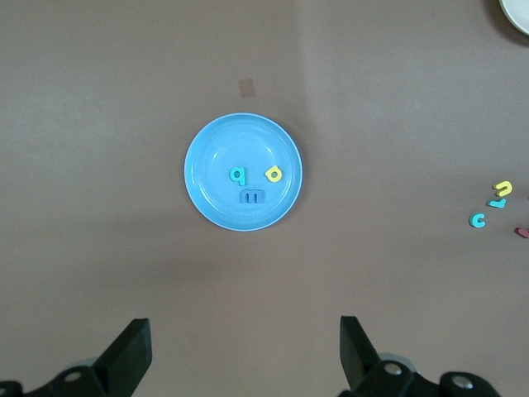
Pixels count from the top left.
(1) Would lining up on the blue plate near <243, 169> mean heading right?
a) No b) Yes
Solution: a
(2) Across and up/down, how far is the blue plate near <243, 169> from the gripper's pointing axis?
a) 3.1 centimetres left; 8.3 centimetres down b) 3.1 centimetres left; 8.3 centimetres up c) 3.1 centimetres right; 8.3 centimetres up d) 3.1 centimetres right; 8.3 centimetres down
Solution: b
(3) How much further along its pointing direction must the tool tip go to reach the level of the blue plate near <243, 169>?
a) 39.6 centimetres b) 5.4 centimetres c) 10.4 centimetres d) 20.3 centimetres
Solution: a
